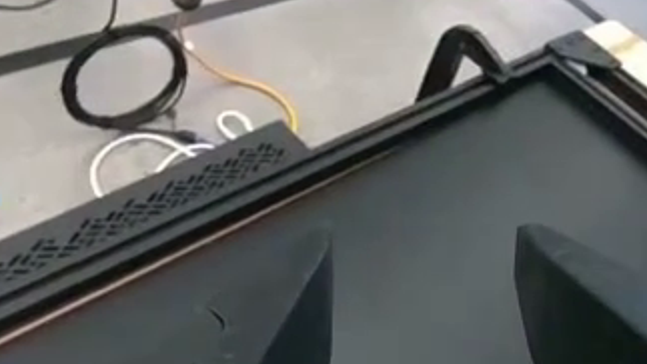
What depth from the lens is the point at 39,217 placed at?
1.443m

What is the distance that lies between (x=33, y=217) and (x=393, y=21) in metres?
1.293

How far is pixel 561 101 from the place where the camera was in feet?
2.014

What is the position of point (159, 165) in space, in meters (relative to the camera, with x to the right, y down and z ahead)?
(-0.387, -0.043, 1.578)

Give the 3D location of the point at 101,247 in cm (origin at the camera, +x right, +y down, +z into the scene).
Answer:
(-13.2, 3.8, 40.1)

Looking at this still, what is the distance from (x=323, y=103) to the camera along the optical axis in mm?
1843

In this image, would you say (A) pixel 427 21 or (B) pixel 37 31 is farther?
(A) pixel 427 21

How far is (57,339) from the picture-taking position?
15.02 inches

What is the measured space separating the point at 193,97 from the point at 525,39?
1.217 meters

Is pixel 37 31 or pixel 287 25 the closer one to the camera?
pixel 37 31

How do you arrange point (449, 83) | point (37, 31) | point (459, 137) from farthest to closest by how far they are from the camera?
1. point (37, 31)
2. point (449, 83)
3. point (459, 137)

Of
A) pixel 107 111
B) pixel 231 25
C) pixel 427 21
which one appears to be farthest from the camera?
pixel 427 21

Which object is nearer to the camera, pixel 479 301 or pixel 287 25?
pixel 479 301

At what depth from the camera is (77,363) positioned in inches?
14.76

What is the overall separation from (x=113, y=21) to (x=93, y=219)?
1223mm

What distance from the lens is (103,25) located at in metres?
1.890

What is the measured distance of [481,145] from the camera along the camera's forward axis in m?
0.551

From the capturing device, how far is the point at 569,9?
2455 mm

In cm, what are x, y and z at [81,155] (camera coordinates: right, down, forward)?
(-56.7, -6.6, 157.0)

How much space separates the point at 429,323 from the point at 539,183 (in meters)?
0.179

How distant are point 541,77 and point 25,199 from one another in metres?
1.215

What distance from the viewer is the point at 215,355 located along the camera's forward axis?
0.065m

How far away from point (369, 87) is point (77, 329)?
160.7 centimetres
